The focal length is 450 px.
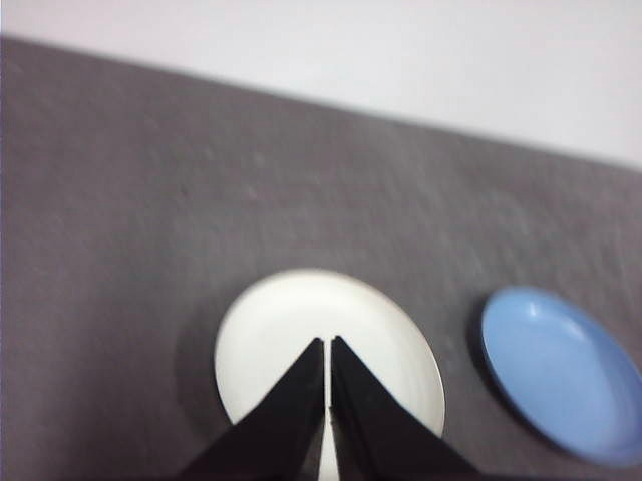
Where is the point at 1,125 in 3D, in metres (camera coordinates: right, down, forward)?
(-0.344, -0.122, 0.480)

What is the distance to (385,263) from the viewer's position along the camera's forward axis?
539mm

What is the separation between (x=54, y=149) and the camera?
0.48 metres

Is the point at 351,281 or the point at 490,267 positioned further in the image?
the point at 490,267

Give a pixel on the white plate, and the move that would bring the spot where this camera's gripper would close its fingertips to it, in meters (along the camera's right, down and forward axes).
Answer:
(290, 331), offset (-0.036, 0.054, 0.300)

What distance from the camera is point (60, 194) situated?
1.457ft

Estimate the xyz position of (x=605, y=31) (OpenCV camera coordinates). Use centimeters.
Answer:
(46.0, -34.9, 75.7)

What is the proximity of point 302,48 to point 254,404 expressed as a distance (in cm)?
52.3

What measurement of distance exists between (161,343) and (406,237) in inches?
12.96

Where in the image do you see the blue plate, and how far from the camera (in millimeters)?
(558, 371), 502 millimeters

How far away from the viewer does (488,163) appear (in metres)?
0.82

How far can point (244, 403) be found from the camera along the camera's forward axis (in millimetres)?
356

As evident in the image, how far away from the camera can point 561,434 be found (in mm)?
442

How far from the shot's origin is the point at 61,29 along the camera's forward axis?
0.59 m

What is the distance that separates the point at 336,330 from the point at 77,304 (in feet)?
0.74

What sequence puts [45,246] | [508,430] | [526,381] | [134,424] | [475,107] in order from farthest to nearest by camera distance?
1. [475,107]
2. [526,381]
3. [508,430]
4. [45,246]
5. [134,424]

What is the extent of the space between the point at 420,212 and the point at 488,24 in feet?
1.08

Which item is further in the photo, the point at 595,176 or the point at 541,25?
the point at 595,176

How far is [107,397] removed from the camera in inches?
13.08
